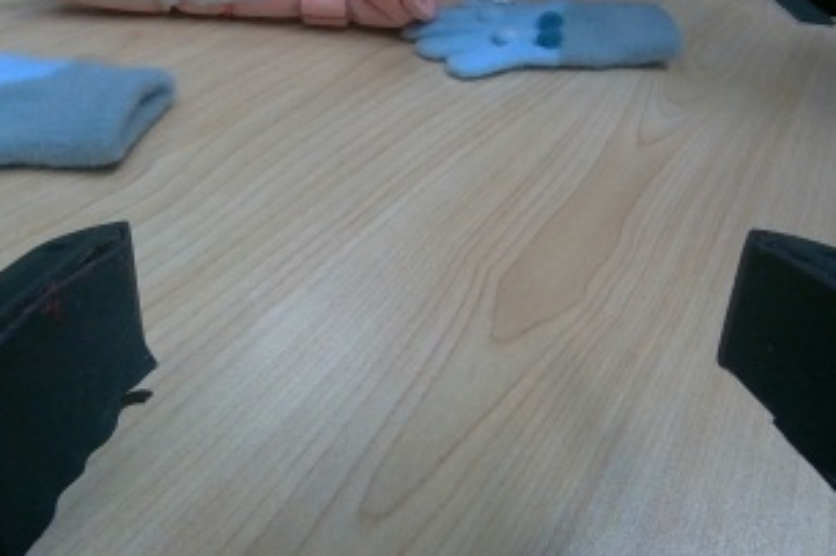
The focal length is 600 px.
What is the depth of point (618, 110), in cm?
26.3
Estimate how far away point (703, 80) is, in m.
0.293
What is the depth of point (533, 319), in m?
0.168
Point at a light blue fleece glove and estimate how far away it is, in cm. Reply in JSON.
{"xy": [489, 34], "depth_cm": 29.2}
